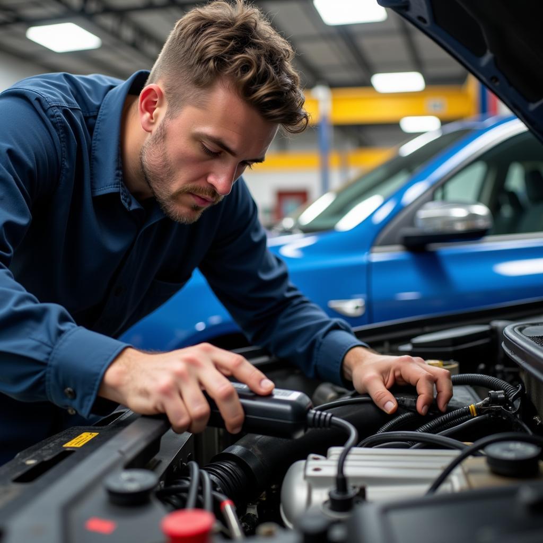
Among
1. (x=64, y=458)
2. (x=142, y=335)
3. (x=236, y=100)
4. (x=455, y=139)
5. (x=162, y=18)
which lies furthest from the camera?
(x=162, y=18)

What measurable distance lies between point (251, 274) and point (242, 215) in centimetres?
17

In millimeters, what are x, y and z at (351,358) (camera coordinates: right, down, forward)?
(183, 199, 1331)

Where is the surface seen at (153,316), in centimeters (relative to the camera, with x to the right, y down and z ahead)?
(-41, 16, 204)

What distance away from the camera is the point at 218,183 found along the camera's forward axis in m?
1.30

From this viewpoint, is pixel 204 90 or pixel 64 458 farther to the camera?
pixel 204 90

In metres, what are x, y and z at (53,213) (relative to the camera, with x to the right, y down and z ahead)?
(-0.47, -0.12, 1.26)

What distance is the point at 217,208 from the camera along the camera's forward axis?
158 centimetres

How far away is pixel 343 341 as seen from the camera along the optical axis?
4.55 feet

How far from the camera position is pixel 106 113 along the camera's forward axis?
138cm

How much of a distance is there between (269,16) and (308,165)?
897cm

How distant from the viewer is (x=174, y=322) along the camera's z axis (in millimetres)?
2033

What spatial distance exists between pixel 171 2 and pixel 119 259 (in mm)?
7504

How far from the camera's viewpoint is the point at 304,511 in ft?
2.55

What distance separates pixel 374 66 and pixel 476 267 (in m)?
10.2

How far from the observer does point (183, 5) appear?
25.7 ft

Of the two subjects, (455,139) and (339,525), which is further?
(455,139)

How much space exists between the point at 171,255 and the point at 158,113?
398mm

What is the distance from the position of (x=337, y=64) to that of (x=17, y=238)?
1146 centimetres

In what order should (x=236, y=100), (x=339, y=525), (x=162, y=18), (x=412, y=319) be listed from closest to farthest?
(x=339, y=525) < (x=236, y=100) < (x=412, y=319) < (x=162, y=18)

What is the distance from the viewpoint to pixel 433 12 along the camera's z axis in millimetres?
1234

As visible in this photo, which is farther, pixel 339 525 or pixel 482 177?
pixel 482 177

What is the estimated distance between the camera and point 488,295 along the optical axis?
2.12 meters
